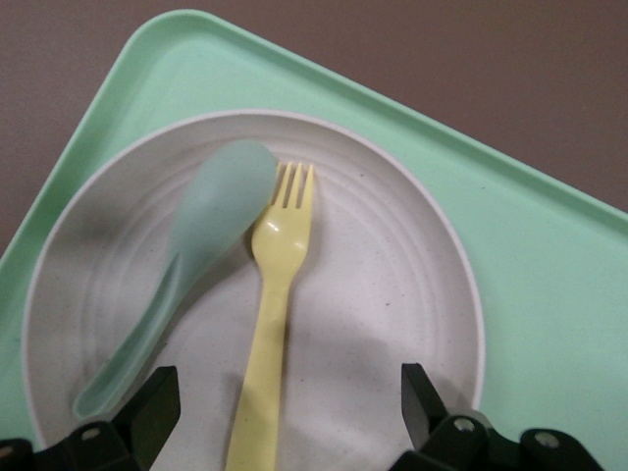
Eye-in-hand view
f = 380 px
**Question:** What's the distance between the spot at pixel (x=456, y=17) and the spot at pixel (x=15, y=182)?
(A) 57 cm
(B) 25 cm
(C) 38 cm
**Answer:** B

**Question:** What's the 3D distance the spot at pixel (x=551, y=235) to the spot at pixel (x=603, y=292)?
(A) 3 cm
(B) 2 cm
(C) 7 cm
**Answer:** A

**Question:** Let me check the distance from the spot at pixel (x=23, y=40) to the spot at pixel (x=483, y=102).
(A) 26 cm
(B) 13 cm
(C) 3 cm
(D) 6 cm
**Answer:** A

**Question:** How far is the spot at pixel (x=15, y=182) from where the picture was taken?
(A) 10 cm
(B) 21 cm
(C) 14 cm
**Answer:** B

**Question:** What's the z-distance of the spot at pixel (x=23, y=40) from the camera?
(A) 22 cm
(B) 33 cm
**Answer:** A

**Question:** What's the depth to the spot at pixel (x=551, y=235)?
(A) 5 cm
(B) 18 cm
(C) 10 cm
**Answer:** B

